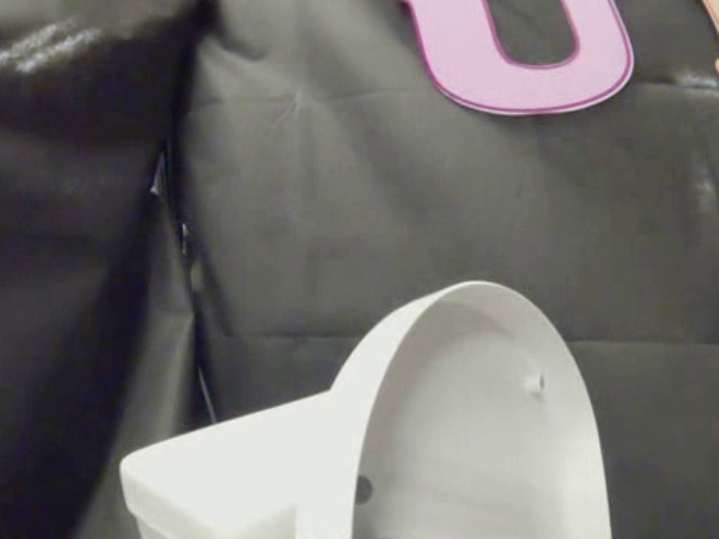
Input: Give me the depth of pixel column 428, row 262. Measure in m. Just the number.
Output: 0.608
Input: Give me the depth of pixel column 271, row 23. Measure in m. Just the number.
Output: 0.681
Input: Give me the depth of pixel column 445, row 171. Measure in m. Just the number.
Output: 0.604
